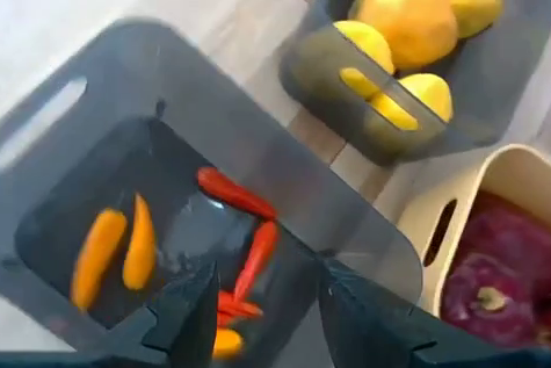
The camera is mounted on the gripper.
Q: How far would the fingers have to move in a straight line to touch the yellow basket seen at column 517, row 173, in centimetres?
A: Something like 22.0 centimetres.
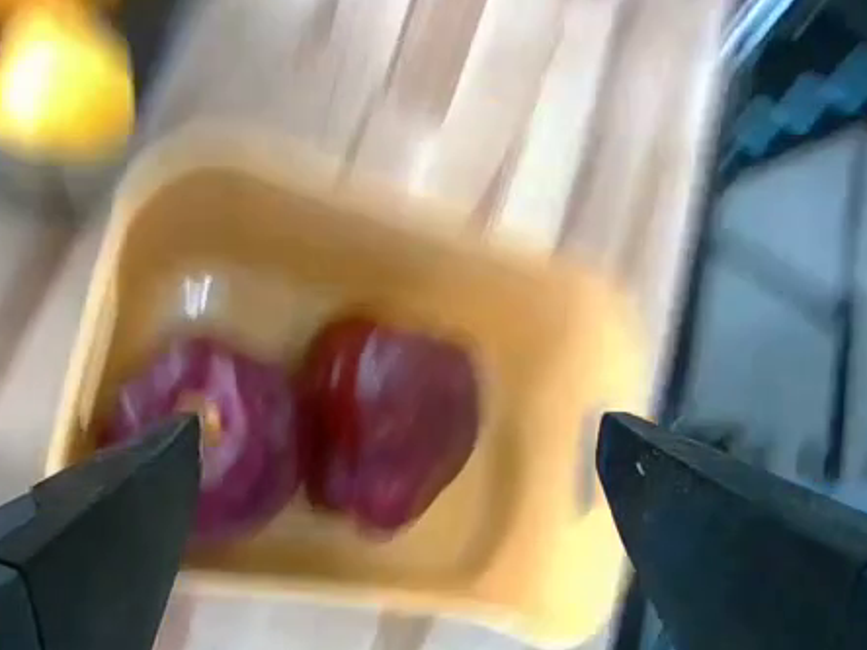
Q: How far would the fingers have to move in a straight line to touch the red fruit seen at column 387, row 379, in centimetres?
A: Something like 12.0 centimetres.
